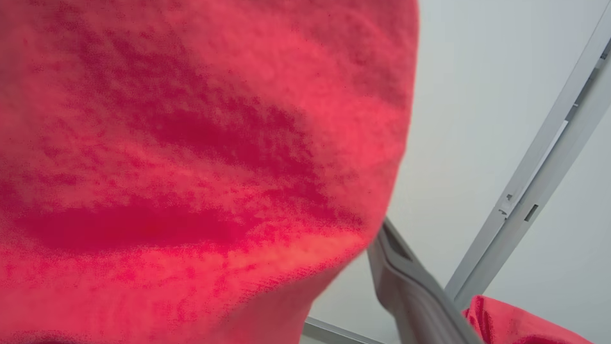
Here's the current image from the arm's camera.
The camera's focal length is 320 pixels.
[request] Point (500, 45) is how far from the camera?
A) 52.7 centimetres B) 88.2 centimetres
[reply] A
[request] Tell me how far it is between point (529, 0) and point (460, 22).
A) 10.2 centimetres B) 5.4 centimetres
[reply] A
[request] From the camera, how far is point (451, 18)?
A) 187.9 centimetres B) 99.2 centimetres C) 52.4 centimetres
[reply] C
[request] closest to cam between point (544, 155) and point (337, 333)?
A) point (544, 155) B) point (337, 333)
[reply] A
